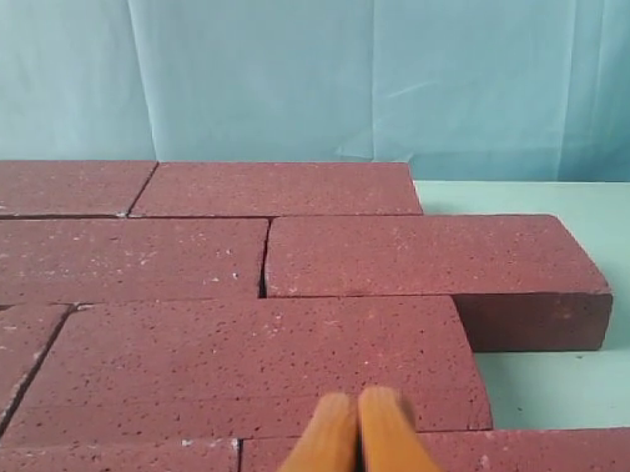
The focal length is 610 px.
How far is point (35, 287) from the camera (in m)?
0.40
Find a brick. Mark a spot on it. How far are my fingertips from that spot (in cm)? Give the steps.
Where the fingertips would meet: at (360, 437), depth ~ 12.0 cm
Brick: at (528, 290), depth ~ 41.2 cm
Forward = object depth - fingertip depth = 41.2 - 12.0 = 29.2 cm
Right of the fingertips ~ 11.1 cm
Down from the fingertips ~ -2.1 cm
Straight-line distance = sqrt(forward**2 + right**2 + down**2) = sqrt(29.2**2 + 11.1**2 + (-2.1)**2) = 31.3 cm
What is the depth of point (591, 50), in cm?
67.4
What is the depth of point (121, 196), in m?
0.52
